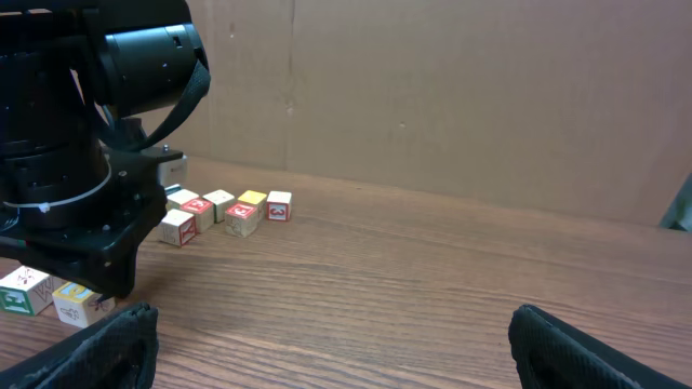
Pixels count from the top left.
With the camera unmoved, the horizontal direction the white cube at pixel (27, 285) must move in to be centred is right.
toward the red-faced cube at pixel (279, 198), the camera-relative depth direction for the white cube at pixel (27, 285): farther
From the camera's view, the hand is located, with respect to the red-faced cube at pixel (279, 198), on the right.
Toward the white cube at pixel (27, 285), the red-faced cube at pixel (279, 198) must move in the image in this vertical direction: down.
